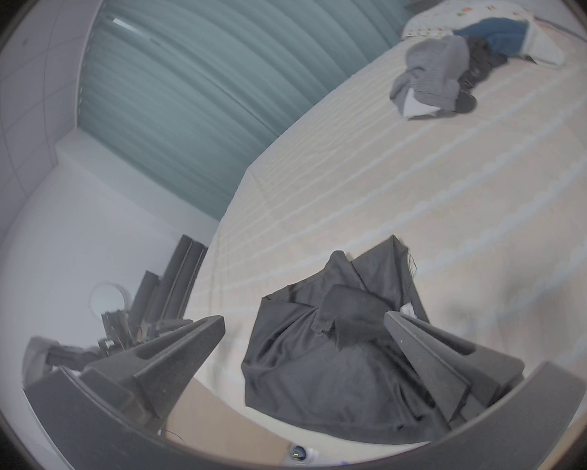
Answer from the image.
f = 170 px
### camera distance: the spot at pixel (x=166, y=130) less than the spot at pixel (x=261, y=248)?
No.

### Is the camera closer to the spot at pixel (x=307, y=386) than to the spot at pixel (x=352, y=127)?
Yes.

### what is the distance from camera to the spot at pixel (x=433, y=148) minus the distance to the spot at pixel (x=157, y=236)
-189.2 cm.

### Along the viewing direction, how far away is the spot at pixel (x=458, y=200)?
16.3 cm.

